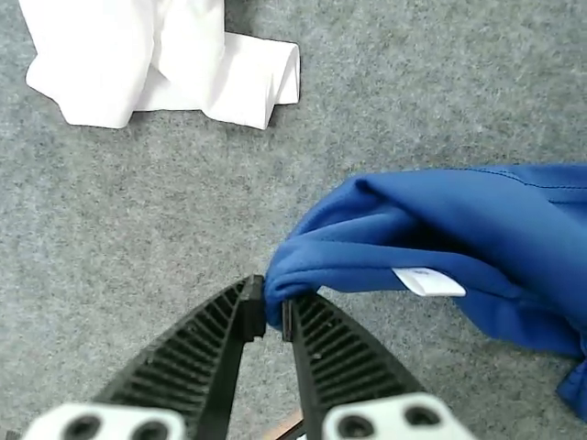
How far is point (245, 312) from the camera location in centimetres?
11.9

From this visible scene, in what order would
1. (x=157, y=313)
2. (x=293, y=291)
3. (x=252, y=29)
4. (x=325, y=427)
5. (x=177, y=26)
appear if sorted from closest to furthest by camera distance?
(x=325, y=427) < (x=293, y=291) < (x=177, y=26) < (x=252, y=29) < (x=157, y=313)

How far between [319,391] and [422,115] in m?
0.164

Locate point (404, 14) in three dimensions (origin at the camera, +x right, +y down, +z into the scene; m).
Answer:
(0.059, -0.099, 0.206)

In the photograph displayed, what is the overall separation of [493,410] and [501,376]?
0.019 meters

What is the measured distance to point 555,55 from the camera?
0.654 ft

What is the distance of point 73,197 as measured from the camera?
0.780 feet

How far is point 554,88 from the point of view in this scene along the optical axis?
0.660 ft

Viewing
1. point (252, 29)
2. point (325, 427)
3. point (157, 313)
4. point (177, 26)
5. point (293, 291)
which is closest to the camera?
point (325, 427)

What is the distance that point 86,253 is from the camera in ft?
0.790

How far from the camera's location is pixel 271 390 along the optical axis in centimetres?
23.1

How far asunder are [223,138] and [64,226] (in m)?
0.106

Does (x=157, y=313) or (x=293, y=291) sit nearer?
(x=293, y=291)

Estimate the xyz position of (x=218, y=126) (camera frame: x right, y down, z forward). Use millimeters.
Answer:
(-35, -48, 223)

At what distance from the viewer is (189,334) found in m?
0.102

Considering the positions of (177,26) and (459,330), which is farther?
(459,330)

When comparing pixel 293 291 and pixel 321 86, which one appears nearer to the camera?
pixel 293 291

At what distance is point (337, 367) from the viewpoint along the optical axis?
0.090 meters

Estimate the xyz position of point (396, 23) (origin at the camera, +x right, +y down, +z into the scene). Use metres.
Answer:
(0.056, -0.095, 0.207)

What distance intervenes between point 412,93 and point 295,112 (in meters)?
0.059

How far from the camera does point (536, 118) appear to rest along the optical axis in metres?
0.204

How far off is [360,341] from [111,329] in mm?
192

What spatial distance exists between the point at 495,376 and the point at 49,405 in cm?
25.8
